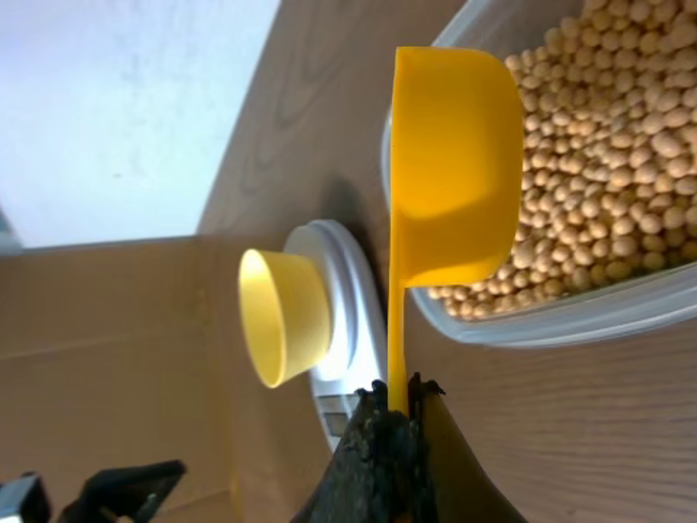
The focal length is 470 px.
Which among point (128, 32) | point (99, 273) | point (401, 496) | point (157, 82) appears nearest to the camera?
point (401, 496)

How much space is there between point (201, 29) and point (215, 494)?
954 millimetres

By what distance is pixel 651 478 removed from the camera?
193 millimetres

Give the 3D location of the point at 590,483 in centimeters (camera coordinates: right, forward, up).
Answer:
(11.9, 22.2, -10.9)

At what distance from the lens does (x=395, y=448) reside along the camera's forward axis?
0.244 feet

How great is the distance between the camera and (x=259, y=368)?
438mm

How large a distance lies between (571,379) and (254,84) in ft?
1.827

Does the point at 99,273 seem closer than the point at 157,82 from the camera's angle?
No

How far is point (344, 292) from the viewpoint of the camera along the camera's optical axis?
0.376 m

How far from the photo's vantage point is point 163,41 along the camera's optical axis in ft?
1.803

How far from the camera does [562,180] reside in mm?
162

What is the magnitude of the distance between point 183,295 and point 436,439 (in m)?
1.164

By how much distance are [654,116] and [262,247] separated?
58.7cm

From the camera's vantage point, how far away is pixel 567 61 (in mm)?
160

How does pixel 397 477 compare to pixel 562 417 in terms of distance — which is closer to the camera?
pixel 397 477

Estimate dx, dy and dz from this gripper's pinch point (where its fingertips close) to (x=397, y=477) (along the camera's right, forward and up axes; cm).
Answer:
(-0.1, -2.8, 0.4)

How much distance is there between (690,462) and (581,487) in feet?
0.207

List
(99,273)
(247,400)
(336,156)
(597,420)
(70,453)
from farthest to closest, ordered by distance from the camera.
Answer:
(99,273), (70,453), (247,400), (336,156), (597,420)

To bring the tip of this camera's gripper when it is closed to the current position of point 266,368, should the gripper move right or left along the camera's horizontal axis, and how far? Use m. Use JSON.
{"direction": "left", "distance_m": 0.081}

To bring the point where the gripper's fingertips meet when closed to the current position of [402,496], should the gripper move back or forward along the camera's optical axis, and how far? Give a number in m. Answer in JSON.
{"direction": "back", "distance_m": 0.033}

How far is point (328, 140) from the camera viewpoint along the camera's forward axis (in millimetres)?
445

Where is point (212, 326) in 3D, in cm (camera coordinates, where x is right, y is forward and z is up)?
(-30.7, 110.4, -14.7)

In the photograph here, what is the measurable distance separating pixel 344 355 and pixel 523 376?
168 millimetres

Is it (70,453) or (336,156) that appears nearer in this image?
(336,156)

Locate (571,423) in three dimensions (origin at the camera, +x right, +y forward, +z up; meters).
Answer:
(0.112, 0.229, -0.082)

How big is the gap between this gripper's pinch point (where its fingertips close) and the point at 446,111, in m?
0.071

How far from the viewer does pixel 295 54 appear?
0.496 metres
